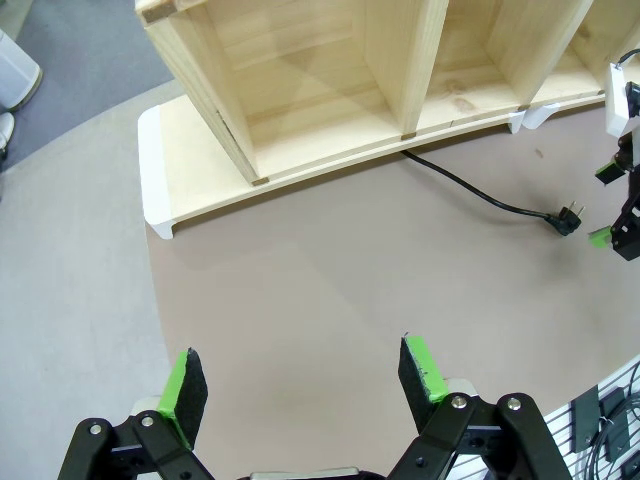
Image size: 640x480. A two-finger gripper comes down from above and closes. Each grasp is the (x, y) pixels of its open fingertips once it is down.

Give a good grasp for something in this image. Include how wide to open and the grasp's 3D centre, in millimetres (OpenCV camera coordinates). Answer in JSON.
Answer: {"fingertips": [[509, 225], [512, 201]], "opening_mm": 36, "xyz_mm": [262, -44, 450]}

